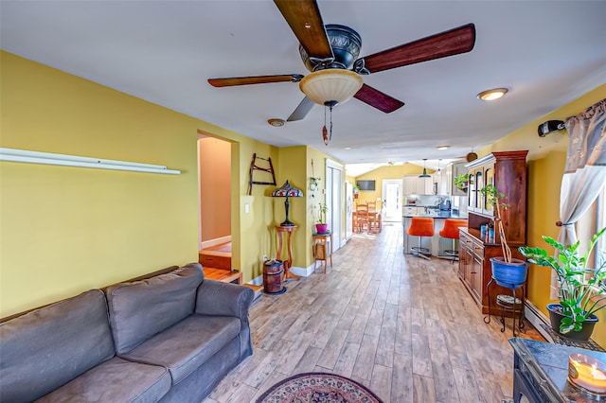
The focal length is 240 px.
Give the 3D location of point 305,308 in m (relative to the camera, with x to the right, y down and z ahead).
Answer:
(0.03, 1.40, 3.19)

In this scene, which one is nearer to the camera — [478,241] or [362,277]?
[478,241]

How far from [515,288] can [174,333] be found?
321 centimetres

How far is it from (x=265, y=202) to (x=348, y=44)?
3.15 m

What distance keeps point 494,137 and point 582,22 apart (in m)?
2.96

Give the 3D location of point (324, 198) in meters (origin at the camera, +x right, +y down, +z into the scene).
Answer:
(0.46, -0.07, 5.31)

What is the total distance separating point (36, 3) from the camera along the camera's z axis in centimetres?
110

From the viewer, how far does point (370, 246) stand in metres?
6.80

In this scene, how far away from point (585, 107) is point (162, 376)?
12.3 feet

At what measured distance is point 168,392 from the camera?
4.89ft

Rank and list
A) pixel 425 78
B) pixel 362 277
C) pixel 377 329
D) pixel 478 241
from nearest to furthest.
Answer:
1. pixel 425 78
2. pixel 377 329
3. pixel 478 241
4. pixel 362 277

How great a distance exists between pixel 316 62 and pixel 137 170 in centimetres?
186

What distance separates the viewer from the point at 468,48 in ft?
3.33

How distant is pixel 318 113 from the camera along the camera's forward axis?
256 cm

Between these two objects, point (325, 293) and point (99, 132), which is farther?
point (325, 293)

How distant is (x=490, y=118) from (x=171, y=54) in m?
3.21

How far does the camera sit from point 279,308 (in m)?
3.18

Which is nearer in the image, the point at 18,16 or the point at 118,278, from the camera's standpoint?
the point at 18,16

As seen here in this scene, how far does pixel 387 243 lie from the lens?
7.15 m

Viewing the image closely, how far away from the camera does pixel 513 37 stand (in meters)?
1.31

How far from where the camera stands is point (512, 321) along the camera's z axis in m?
2.85

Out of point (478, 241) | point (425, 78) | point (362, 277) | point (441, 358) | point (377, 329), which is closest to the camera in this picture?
point (425, 78)

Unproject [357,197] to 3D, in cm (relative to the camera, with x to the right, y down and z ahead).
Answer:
(264, -21, 1184)
